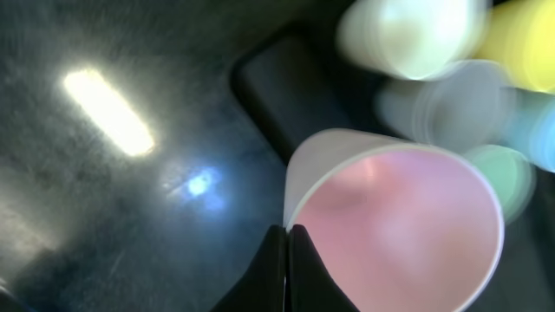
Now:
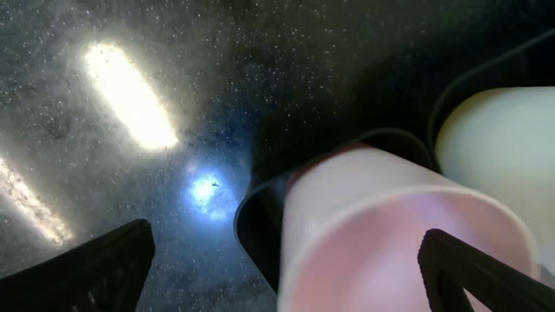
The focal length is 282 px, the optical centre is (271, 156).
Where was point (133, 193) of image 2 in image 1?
[154, 94]
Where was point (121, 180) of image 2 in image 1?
[146, 85]
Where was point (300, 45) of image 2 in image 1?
out of view
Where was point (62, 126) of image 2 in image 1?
[107, 53]
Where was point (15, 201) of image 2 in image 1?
[82, 106]
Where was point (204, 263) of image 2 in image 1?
[205, 141]
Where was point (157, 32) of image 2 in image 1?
out of view
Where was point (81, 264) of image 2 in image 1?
on the gripper
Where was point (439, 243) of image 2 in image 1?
on the gripper
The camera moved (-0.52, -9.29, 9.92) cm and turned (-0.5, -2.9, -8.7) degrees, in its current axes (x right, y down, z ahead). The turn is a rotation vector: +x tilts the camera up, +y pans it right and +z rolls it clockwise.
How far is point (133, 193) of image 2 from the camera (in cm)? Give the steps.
Match in image 1: (154, 94)
Lens distortion: small
With the camera's turn undone = (154, 94) rotated by (0.5, 2.9, 8.7) degrees = (181, 77)
Disparity in y = 77 - 193 = -116 px
Pixels from centre = 77 - 156 = -79 px
Depth = (focal length * move down - pixels from centre * move ahead) / disparity = (282 * (-9.29) - (-79) * 9.92) / (-116) = (-2619.78 - (-783.68)) / (-116) = -1836.1 / (-116) = 15.8 cm
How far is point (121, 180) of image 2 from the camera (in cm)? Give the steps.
Match in image 1: (146, 85)
Lens distortion: small
With the camera's turn undone = (146, 85) rotated by (0.5, 2.9, 8.7) degrees = (174, 67)
Disparity in y = 67 - 180 = -113 px
Pixels from centre = 67 - 156 = -89 px
Depth = (focal length * move down - pixels from centre * move ahead) / disparity = (282 * (-9.29) - (-89) * 9.92) / (-113) = (-2619.78 - (-882.88)) / (-113) = -1736.9 / (-113) = 15.4 cm
